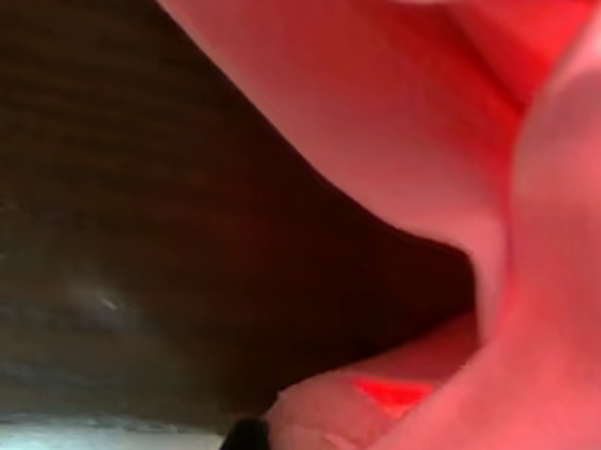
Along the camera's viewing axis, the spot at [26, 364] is 8.4 centimeters out.
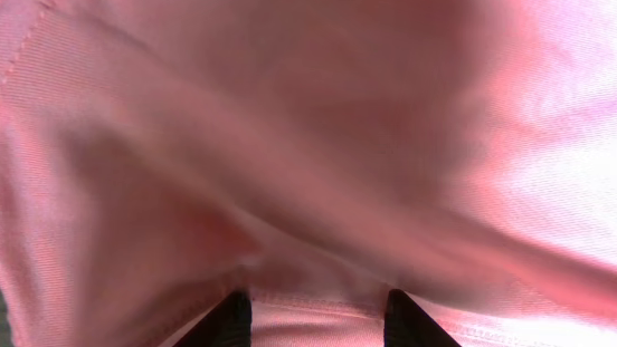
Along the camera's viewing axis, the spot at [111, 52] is 7.7 centimeters out.
